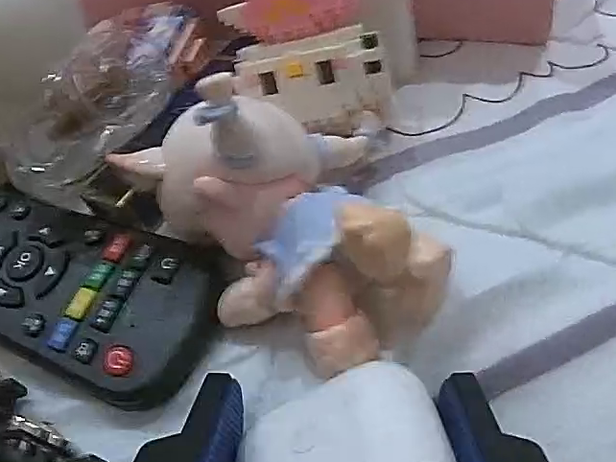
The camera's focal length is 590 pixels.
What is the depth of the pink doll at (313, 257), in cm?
11.9
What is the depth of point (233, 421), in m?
0.109
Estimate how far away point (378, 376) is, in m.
0.104
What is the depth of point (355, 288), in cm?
11.8
